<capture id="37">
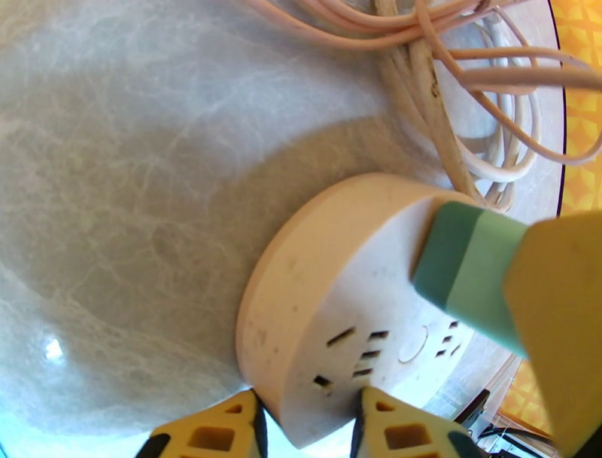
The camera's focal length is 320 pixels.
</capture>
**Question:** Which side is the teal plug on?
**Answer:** right

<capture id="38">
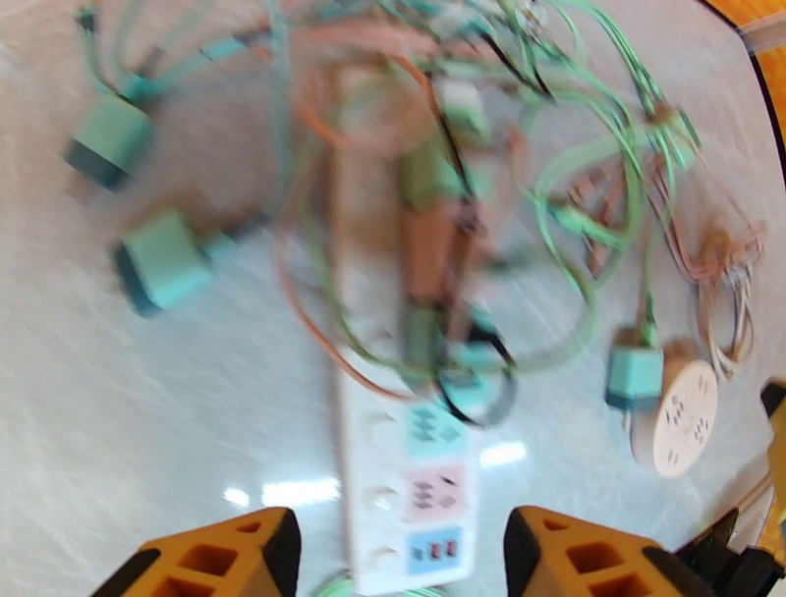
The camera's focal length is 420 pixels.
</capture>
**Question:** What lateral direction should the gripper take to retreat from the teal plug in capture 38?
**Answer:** right

